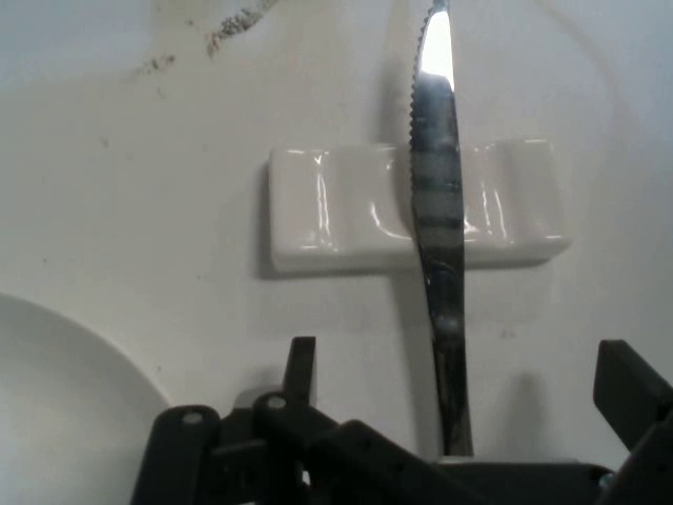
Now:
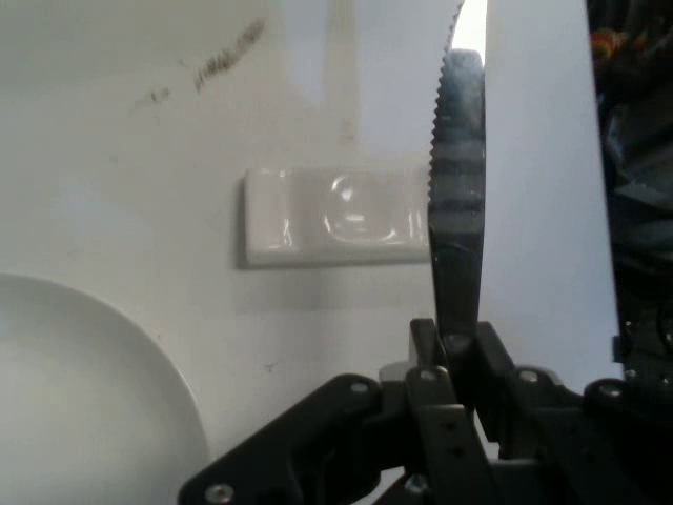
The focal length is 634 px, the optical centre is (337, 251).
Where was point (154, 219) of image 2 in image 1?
[154, 216]
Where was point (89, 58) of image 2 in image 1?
[78, 20]
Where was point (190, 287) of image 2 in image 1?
[201, 303]
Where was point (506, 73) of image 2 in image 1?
[601, 24]
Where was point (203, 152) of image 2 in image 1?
[217, 131]
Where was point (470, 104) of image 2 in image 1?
moved
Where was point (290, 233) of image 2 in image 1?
[329, 228]
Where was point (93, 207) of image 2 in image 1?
[78, 203]
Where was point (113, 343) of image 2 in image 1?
[96, 377]
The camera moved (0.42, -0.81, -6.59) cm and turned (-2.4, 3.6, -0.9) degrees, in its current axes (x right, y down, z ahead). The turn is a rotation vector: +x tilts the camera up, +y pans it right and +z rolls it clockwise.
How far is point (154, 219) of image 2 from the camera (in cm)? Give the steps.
Match in image 1: (154, 216)
Lens distortion: small
Without the rotation = (154, 216) rotated by (2.4, -3.6, 0.9) degrees = (110, 185)
Disparity in x = 110 - 154 = -44 px
Pixels from centre = 110 - 337 = -227 px
Depth = (focal length · move right - pixels from centre · move ahead) / disparity = (634 · 0.42 - (-227) · (-6.59)) / (-44) = (266.28 - 1495.93) / (-44) = -1229.65 / (-44) = 27.9 cm
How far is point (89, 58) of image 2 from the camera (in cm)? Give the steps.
Match in image 1: (78, 20)
Lens distortion: small
Without the rotation = (78, 20) rotated by (2.4, -3.6, 0.9) degrees = (29, -22)
Disparity in y = -22 - 58 = -80 px
Pixels from centre = -22 - 251 = -273 px
Depth = (focal length · move down - pixels from centre · move ahead) / disparity = (634 · (-0.81) - (-273) · (-6.59)) / (-80) = (-513.54 - 1799.07) / (-80) = -2312.61 / (-80) = 28.9 cm
